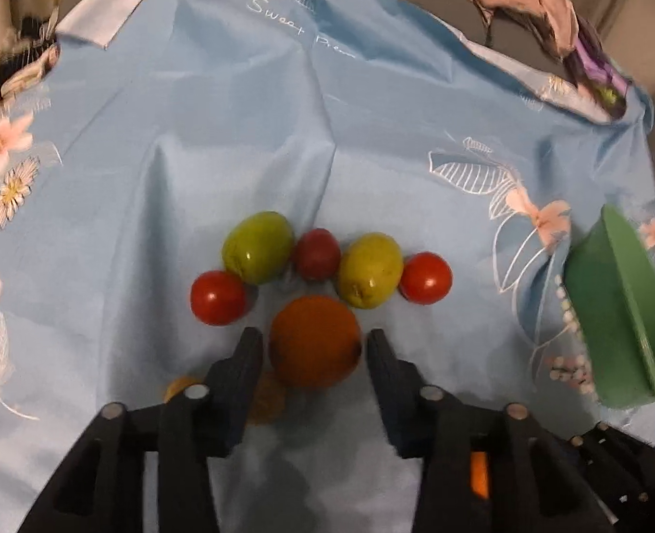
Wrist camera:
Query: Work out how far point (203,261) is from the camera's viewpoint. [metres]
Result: 0.144 m.
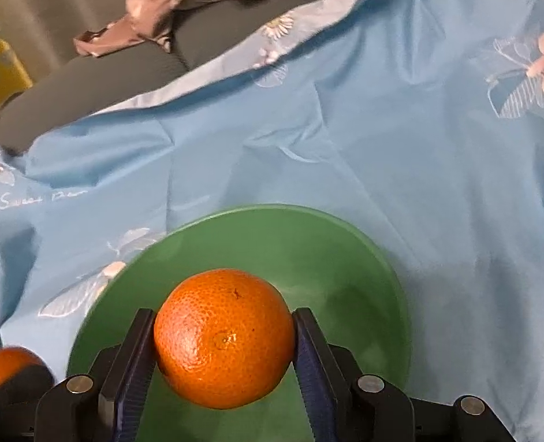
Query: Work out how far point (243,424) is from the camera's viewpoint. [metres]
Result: 0.206 m.
